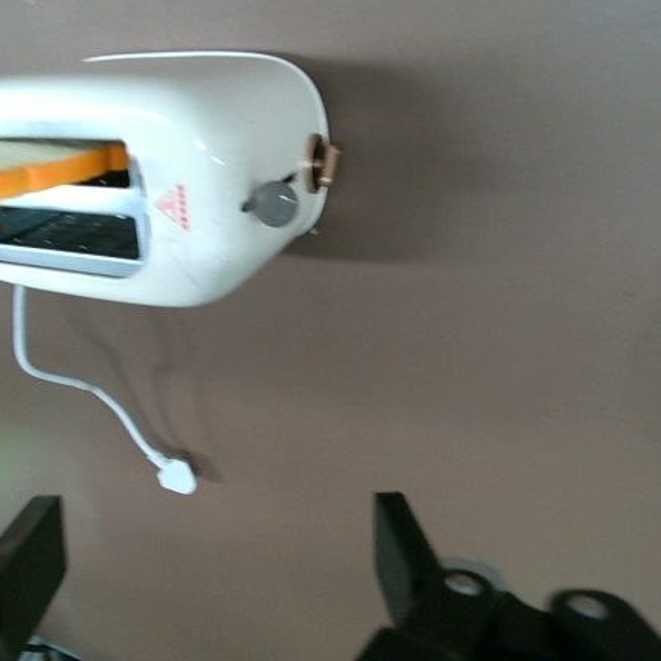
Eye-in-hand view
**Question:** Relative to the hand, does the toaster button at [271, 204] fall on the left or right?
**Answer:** right

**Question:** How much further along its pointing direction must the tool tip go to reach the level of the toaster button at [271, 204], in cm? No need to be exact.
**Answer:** 16

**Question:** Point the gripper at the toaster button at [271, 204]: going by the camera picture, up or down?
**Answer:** up

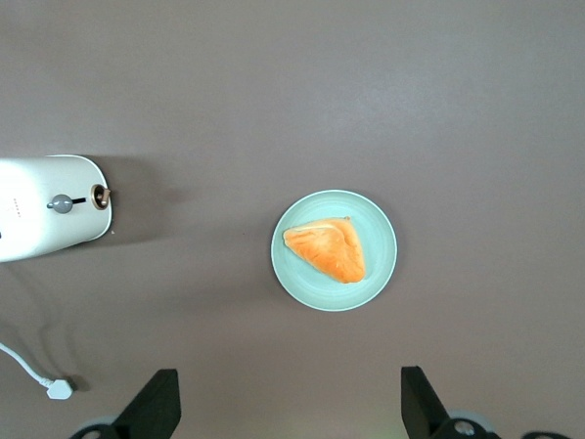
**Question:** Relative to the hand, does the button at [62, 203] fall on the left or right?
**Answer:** left

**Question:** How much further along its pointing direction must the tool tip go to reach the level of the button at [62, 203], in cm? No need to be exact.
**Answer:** 32

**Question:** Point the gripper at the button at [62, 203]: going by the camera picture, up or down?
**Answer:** up

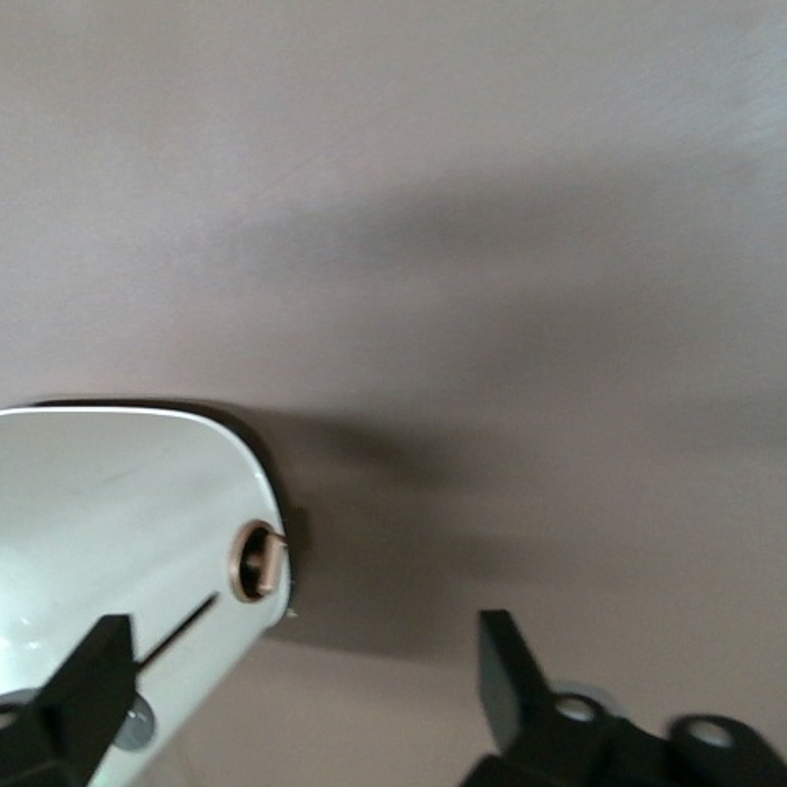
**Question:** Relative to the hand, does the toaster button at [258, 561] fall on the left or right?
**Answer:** left

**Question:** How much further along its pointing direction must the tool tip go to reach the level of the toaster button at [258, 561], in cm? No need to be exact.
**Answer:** 15

